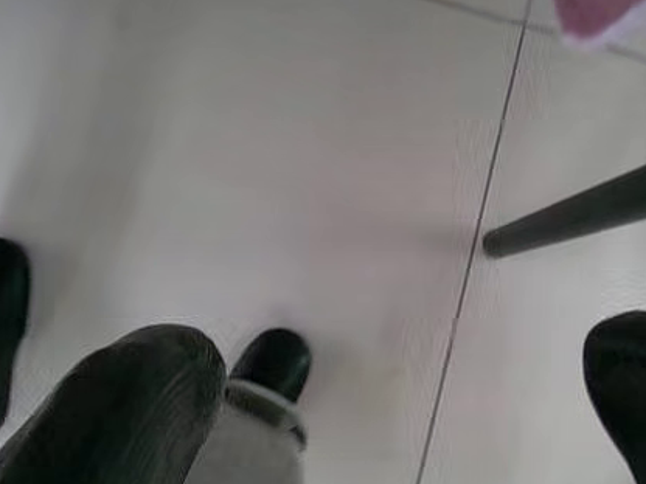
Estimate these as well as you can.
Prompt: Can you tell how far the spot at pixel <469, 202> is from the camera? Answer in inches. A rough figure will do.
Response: The depth is 26 inches.

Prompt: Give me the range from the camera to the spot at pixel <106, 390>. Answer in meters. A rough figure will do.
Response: Looks like 0.07 meters.

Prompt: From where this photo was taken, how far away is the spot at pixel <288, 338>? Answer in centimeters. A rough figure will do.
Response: Maybe 60 centimeters.

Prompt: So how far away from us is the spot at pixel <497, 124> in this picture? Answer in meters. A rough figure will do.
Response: The spot at pixel <497, 124> sits about 0.67 meters away.

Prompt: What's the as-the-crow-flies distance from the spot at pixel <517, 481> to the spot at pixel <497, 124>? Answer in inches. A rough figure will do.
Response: Close to 15 inches.

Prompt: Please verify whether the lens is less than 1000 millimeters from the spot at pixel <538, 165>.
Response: Yes.

